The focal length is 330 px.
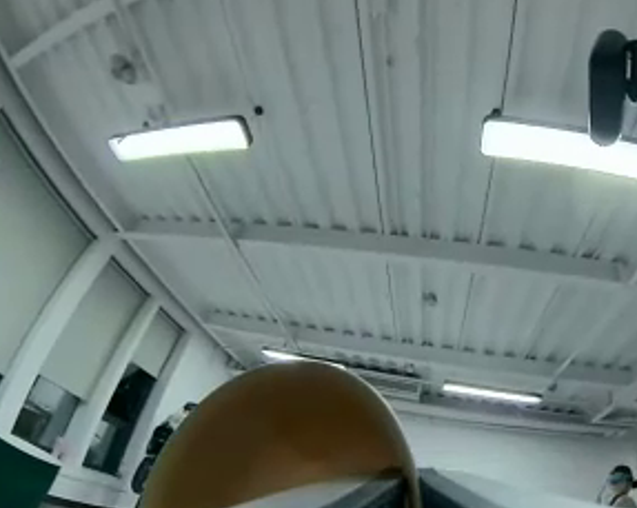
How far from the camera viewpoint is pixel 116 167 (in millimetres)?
3073

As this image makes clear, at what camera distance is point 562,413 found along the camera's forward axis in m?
3.55

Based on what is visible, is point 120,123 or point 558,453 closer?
point 120,123

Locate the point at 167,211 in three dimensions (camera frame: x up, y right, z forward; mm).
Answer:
(436, -1498, 3359)

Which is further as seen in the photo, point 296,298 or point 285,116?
point 296,298

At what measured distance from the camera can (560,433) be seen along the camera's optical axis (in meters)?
3.51

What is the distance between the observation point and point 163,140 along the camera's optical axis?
2106 mm

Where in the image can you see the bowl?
(263, 444)

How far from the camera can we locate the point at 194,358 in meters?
4.74

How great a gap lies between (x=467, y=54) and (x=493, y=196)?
0.91 meters

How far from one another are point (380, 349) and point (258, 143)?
2653mm

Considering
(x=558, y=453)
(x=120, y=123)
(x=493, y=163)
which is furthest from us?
(x=558, y=453)

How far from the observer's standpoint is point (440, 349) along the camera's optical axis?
361.4cm

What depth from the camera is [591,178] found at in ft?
5.21

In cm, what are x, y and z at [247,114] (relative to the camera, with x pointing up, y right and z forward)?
(91.2, -47.8, 220.4)

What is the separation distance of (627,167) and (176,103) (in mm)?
2733

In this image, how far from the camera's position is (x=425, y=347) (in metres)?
3.69

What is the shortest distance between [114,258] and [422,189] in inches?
134.66
